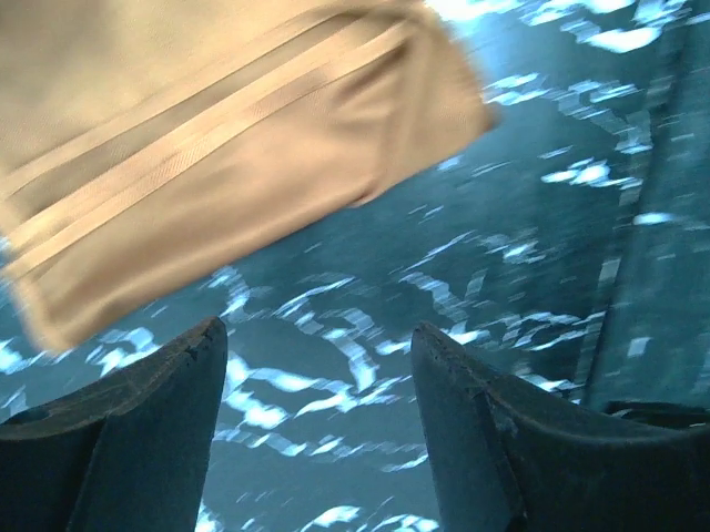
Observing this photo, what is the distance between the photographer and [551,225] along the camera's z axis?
259 millimetres

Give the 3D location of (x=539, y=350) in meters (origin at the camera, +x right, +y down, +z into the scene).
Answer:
(0.106, 0.049, 0.282)

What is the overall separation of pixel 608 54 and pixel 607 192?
0.07m

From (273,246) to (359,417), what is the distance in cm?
11.7

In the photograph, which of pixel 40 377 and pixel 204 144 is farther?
pixel 40 377

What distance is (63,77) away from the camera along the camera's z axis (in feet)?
0.71

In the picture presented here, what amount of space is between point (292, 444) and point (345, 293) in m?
0.10

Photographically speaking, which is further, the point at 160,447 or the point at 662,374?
the point at 662,374

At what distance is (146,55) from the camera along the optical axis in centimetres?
21.6

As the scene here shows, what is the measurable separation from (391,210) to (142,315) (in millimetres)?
148

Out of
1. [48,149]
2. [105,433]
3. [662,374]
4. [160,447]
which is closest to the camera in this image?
[105,433]

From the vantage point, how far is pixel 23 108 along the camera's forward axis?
8.63 inches

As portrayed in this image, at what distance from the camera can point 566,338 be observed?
28.0cm

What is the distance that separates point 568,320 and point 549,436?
0.23 meters

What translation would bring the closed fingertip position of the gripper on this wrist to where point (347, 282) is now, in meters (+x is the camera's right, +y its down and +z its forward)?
(0.008, -0.010, 0.112)

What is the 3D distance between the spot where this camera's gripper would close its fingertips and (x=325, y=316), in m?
0.12

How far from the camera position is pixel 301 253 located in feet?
0.83

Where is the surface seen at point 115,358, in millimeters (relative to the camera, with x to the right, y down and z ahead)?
(-138, 53, 266)

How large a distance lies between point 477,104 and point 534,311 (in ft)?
0.39

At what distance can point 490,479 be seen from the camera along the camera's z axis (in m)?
0.08

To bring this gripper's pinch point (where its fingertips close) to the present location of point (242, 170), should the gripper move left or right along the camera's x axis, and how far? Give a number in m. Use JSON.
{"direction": "left", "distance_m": 0.044}

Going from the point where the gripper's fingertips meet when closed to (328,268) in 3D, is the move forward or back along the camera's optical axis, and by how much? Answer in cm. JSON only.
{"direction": "forward", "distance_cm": 10.9}

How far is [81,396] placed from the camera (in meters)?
0.08

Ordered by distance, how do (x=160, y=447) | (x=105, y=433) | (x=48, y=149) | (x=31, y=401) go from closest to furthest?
1. (x=105, y=433)
2. (x=160, y=447)
3. (x=48, y=149)
4. (x=31, y=401)

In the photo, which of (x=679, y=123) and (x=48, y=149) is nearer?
(x=48, y=149)

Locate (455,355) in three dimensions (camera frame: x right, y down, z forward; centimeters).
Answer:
(2.3, 2.1, 11.3)

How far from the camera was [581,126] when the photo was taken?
0.24 metres
